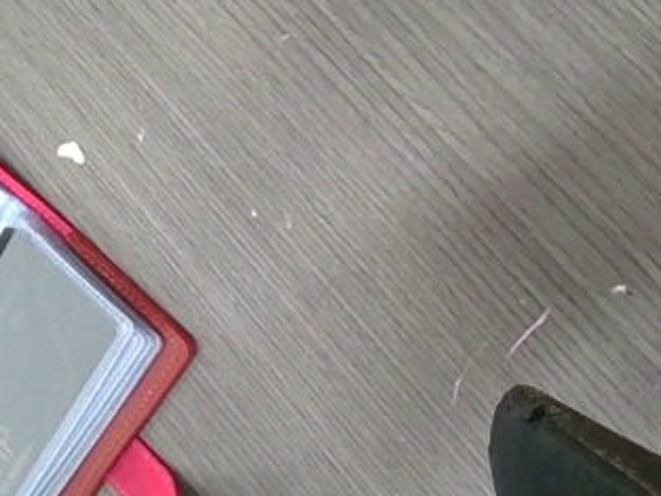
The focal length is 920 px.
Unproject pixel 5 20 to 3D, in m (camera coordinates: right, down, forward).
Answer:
(-0.108, -0.075, 0.296)

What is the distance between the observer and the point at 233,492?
0.937ft

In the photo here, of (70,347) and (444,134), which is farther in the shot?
(70,347)

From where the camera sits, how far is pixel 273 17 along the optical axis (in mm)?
264

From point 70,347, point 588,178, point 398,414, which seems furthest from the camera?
point 70,347

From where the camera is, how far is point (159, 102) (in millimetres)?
279

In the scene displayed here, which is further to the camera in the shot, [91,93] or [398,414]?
[91,93]

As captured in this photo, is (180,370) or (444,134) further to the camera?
(180,370)

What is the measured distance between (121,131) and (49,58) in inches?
1.42

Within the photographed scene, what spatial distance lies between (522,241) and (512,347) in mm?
29

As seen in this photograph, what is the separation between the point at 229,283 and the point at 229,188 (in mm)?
29

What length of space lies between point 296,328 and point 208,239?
39 mm

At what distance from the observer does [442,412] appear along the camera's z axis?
25.9cm

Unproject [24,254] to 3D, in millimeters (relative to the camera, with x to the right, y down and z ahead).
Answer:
(-100, 2, 289)

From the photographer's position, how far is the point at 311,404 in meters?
0.273

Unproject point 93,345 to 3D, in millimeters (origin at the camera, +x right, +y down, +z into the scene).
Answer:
(-75, 31, 283)

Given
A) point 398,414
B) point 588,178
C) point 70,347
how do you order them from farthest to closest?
point 70,347
point 398,414
point 588,178

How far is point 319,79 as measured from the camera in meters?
0.261

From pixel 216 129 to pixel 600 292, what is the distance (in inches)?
4.63

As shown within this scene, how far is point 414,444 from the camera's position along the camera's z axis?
263 millimetres

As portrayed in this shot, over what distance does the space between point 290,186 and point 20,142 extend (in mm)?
99

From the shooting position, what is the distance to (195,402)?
0.287 meters

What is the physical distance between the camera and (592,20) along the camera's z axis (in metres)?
0.235
